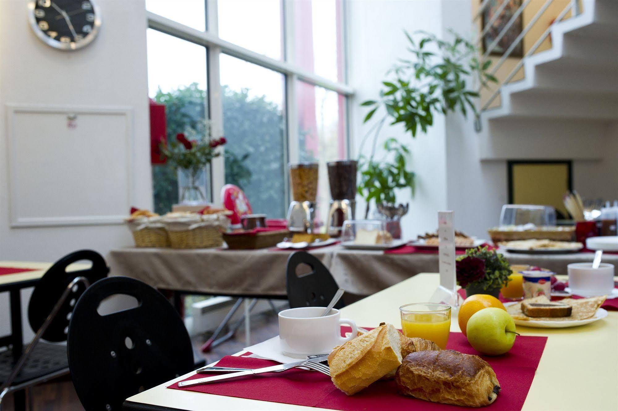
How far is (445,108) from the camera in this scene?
505cm

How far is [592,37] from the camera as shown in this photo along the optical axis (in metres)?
4.27

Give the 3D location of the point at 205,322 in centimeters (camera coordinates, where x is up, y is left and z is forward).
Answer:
(-92, 81, 431)

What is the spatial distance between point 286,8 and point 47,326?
161 inches

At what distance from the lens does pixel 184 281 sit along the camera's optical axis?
2963mm

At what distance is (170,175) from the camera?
388 cm

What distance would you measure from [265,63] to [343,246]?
268cm

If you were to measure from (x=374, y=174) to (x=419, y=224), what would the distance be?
2.38 ft

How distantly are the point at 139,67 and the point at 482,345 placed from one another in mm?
3106

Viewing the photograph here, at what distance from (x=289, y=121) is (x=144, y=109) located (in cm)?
199

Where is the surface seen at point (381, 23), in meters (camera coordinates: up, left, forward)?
(1.97, -0.78, 5.94)

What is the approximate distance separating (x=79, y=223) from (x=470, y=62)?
145 inches

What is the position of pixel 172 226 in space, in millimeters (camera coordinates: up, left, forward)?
(-116, 749, 3027)

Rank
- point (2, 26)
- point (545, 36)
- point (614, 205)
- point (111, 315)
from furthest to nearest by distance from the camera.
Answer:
point (614, 205), point (545, 36), point (2, 26), point (111, 315)

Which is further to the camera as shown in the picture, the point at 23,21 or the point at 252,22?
the point at 252,22

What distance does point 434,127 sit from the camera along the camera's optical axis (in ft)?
17.5

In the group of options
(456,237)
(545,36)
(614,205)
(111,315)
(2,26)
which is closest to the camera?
(111,315)

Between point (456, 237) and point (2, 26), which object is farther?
point (2, 26)

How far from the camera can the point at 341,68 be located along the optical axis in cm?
627

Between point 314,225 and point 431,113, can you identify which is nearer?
point 314,225

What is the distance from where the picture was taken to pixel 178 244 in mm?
3053

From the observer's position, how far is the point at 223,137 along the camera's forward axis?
3738 mm

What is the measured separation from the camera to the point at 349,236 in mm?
2703
